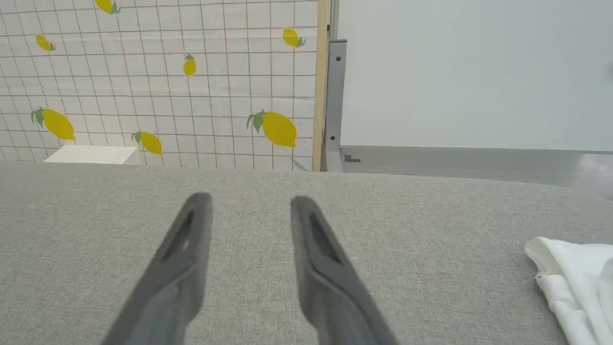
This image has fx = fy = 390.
Query: For this image, determine the depth of the spot at pixel (x=550, y=116). (Unit: millimeters) Number only.
Result: 1121
Query: What is the depth value of the spot at pixel (x=599, y=10)? (Unit: millimeters) Number only.
Result: 992
Query: how far away is the spot at pixel (x=409, y=177) from the camera in this shot
(Unit: millimeters) Number only.
Result: 466
Query: how far away is the spot at pixel (x=355, y=78) from the camera in this shot
(Unit: millimeters) Number only.
Result: 1078
Query: Now find how far the spot at pixel (x=445, y=317) is from the spot at pixel (x=409, y=177). (Unit: millimeters) Number only.
Result: 216
